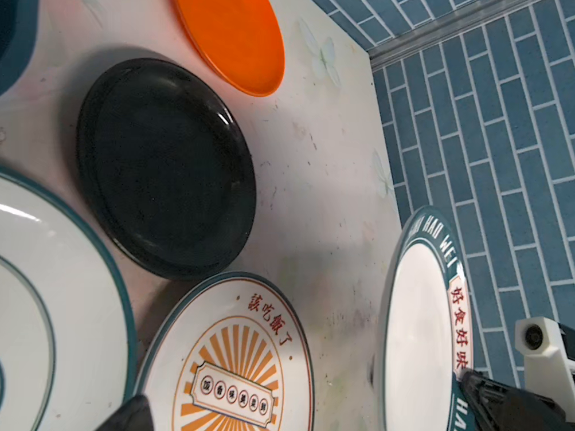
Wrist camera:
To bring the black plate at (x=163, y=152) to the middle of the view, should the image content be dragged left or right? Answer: right
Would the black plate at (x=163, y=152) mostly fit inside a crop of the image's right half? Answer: no
